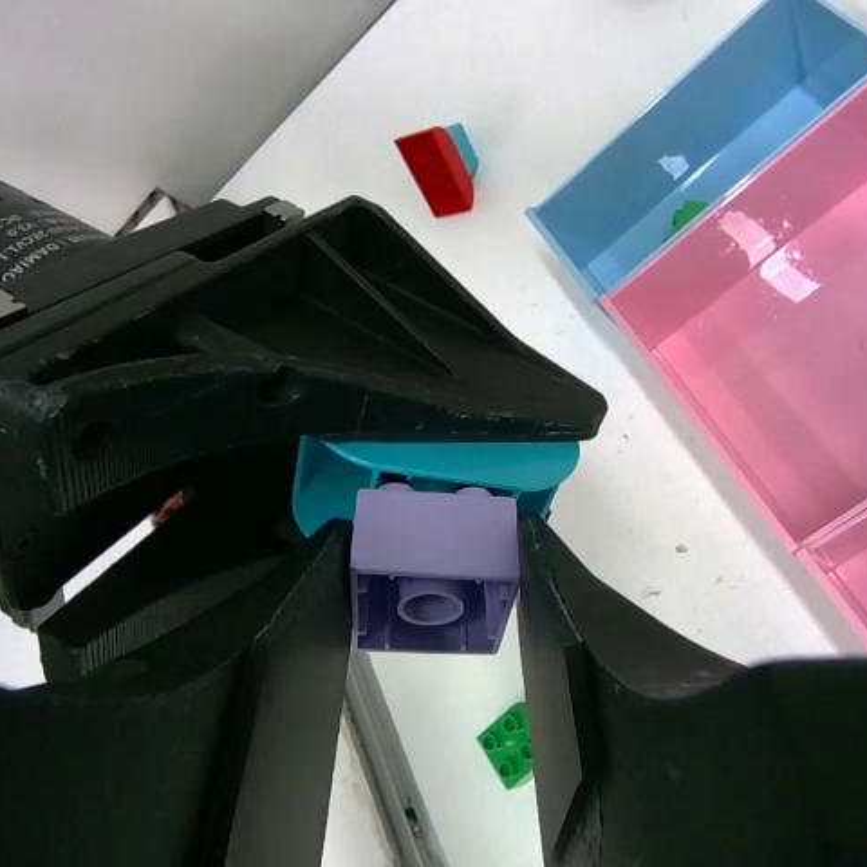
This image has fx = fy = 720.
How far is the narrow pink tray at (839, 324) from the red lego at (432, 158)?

~27.8cm

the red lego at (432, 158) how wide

~3.4cm

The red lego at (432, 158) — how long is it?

~6.0cm

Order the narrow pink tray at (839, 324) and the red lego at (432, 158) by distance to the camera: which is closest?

the narrow pink tray

